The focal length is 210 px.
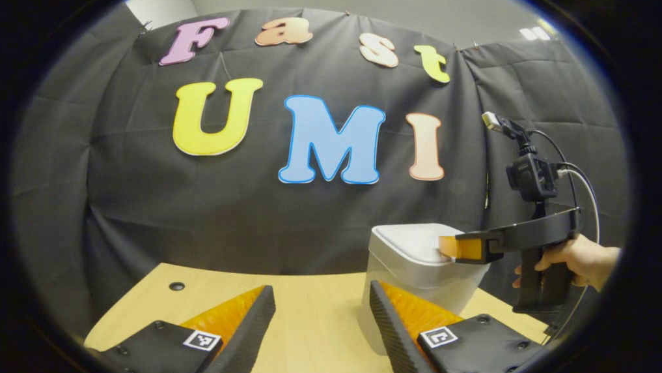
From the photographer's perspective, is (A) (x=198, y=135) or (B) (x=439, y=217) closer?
(A) (x=198, y=135)

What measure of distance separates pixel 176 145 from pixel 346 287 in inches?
32.97

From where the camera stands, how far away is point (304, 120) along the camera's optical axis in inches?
25.92

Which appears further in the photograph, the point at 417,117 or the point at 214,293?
the point at 417,117

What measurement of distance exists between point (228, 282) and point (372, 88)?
39.06 inches

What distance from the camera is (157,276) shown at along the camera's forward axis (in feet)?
1.670

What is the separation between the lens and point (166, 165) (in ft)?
1.871

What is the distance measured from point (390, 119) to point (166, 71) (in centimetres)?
96.8

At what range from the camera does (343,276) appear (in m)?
0.736

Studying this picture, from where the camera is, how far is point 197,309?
413 millimetres

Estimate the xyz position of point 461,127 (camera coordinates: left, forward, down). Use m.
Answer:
(-0.652, 0.848, -0.336)

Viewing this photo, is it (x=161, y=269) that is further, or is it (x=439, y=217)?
(x=439, y=217)

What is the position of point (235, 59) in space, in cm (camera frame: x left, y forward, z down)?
(35.5, 60.0, -56.4)

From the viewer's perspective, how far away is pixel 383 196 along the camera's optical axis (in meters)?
0.767

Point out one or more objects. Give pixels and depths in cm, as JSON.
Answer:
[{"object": "garbage bin", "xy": [417, 274], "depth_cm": 26.9}, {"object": "bare wooden desktop", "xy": [306, 346], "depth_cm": 35.0}]

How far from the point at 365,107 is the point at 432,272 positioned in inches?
25.31

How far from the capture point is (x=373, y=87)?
0.731m

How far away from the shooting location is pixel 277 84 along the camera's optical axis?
0.646 metres
